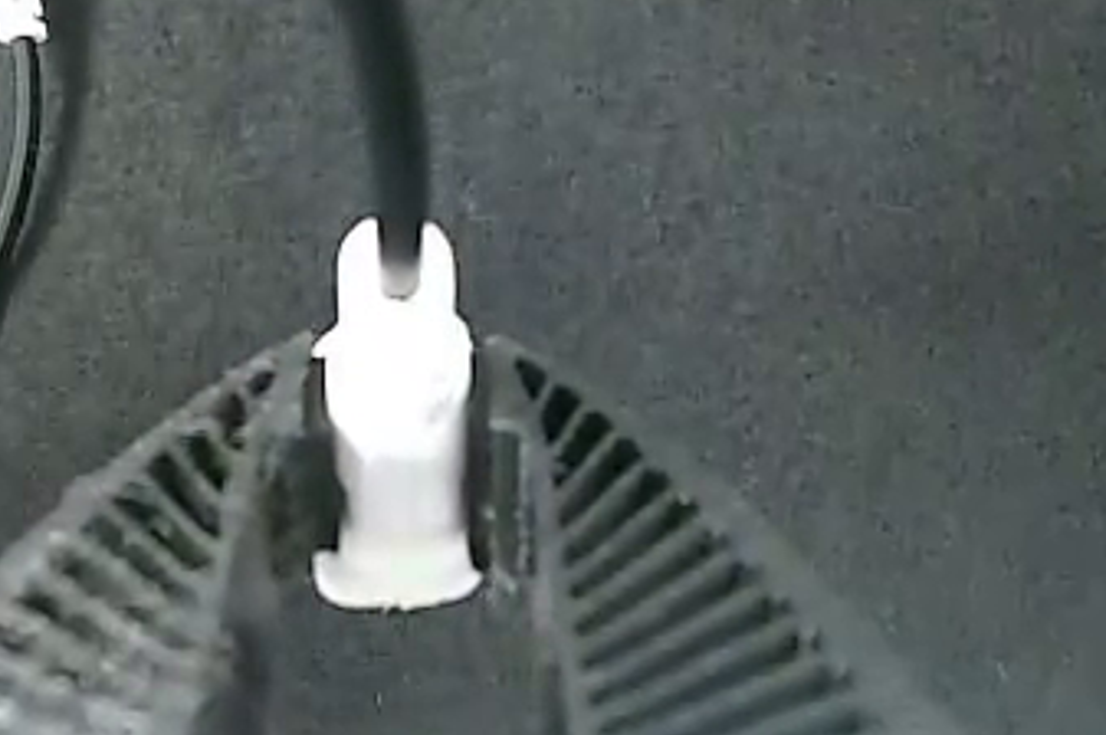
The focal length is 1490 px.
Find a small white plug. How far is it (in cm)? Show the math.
Location: (398, 356)
Endpoints: (329, 415), (464, 415)
Apparent span = 464 - 329 = 135 px
True span: about 1.2 cm
Distance from the camera = focal length * true span / apparent span = 1490 * 1.2 / 135 = 13.2 cm
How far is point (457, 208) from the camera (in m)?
0.249
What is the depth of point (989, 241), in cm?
23.4
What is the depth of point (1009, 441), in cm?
22.6
